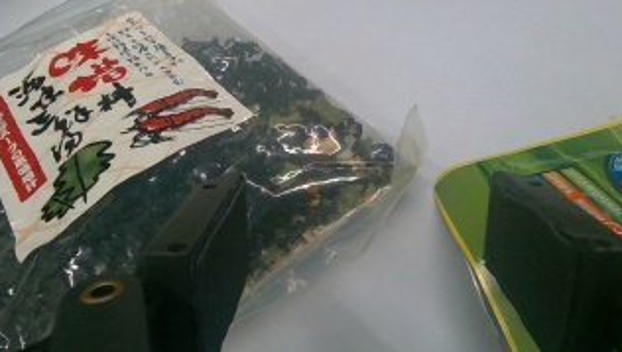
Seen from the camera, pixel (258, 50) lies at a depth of 8 inches.
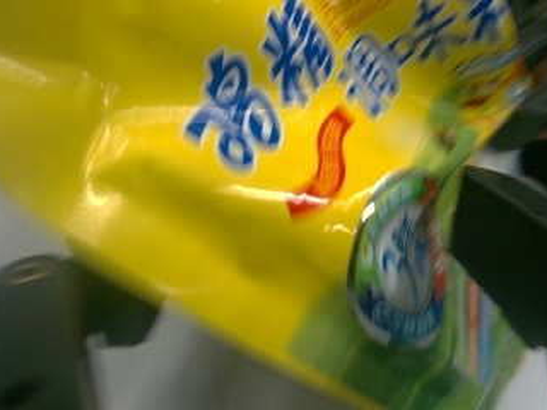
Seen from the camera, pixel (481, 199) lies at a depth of 3 inches.
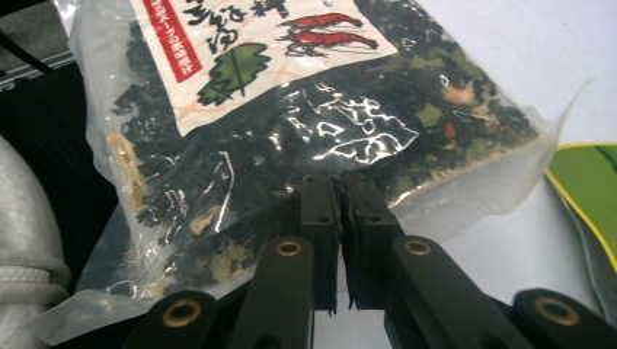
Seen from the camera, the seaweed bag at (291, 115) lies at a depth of 5 inches.
